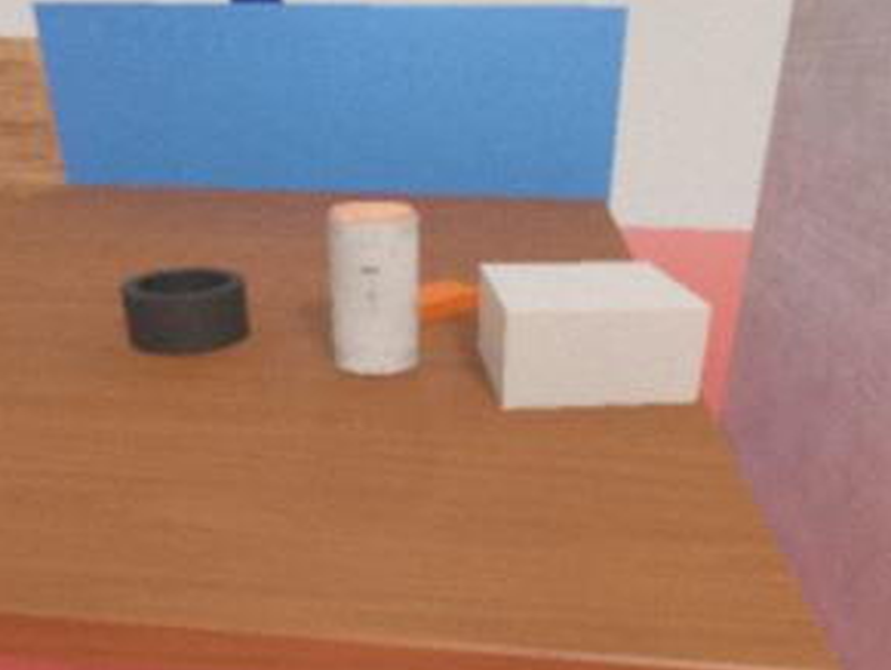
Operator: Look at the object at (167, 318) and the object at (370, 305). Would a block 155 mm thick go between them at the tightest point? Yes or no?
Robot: no
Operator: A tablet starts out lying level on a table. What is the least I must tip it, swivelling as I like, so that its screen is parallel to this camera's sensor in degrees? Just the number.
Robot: 71
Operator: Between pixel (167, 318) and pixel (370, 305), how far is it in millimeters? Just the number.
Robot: 176
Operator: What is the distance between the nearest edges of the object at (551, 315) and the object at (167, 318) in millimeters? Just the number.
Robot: 202
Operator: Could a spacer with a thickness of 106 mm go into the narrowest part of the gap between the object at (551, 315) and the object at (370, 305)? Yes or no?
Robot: no
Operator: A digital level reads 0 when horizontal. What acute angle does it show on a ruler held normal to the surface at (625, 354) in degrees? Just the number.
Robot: 0
